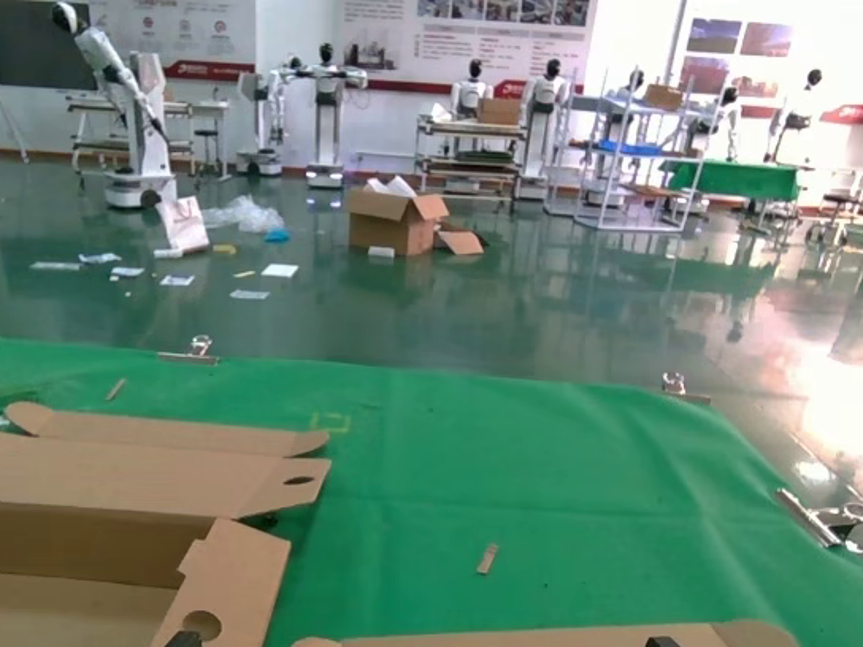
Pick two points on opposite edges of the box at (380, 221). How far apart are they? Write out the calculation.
True size ≈ 57.3 cm
Opposite edges: (350, 219), (434, 227)
Apparent size = √((434 - 350)² + (227 - 219)²) = 84 px
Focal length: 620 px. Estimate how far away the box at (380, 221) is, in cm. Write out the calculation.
Depth = focal length · true size / apparent size = 620 · 57.3 / 84 = 422.9 cm
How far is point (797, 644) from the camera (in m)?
0.40
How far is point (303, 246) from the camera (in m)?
4.25
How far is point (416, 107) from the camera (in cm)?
587.4
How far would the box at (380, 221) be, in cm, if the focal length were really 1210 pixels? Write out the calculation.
Depth = focal length · true size / apparent size = 1210 · 57.3 / 84 = 825.4 cm
